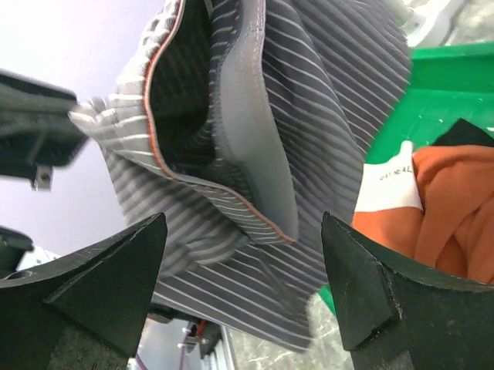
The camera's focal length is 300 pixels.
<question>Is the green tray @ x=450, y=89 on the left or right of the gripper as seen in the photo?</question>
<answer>right</answer>
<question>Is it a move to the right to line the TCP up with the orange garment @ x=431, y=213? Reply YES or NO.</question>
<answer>YES</answer>
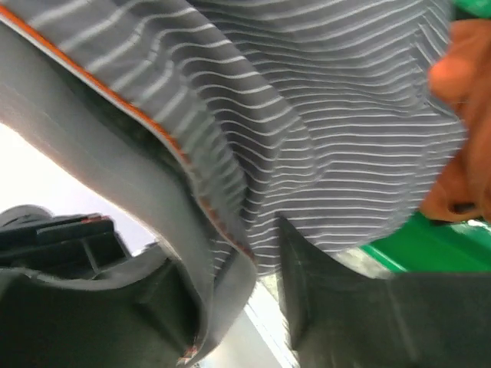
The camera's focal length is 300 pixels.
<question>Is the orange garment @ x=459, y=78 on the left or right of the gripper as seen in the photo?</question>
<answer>right</answer>
